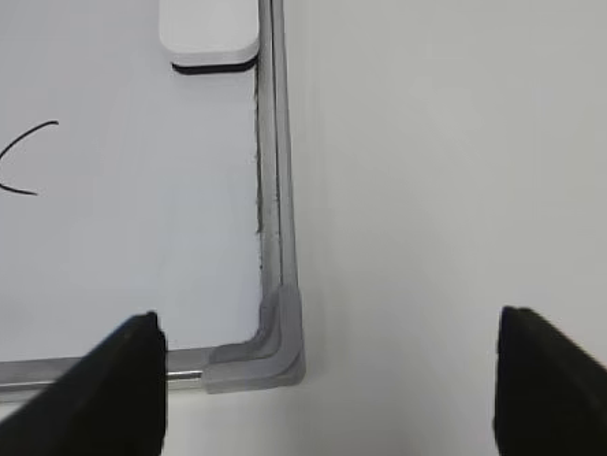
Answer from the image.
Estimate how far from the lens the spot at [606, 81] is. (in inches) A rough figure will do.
17 inches
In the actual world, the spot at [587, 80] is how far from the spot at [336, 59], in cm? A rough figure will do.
17 centimetres
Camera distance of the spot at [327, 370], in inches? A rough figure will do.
13 inches
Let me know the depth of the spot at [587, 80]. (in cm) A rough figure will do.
43 centimetres
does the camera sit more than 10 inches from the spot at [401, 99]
Yes
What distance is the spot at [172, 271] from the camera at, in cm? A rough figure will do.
36 centimetres
